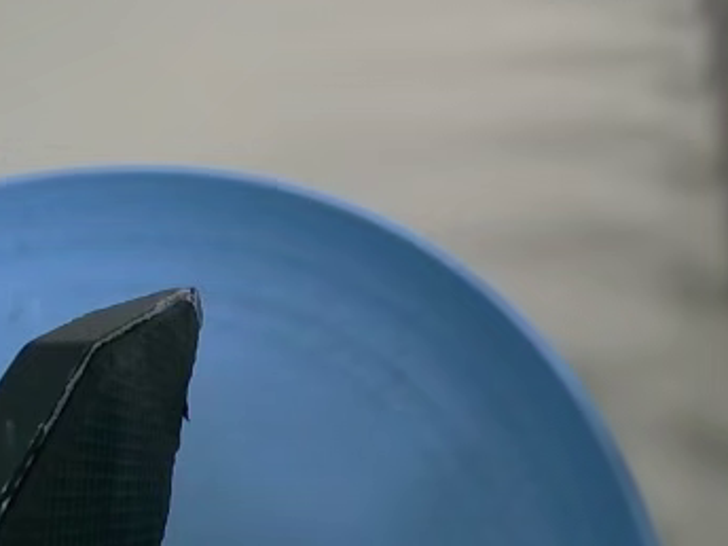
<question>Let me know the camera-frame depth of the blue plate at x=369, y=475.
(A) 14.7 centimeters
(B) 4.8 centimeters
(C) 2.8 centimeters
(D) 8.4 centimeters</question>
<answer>(A) 14.7 centimeters</answer>
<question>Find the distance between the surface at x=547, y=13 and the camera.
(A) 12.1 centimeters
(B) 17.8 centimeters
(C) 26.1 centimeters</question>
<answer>(C) 26.1 centimeters</answer>
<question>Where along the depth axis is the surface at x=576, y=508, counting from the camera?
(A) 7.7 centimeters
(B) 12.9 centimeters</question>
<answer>(B) 12.9 centimeters</answer>
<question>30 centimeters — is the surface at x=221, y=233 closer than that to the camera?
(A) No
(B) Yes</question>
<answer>(B) Yes</answer>
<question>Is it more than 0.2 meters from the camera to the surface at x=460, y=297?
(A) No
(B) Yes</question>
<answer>(A) No</answer>
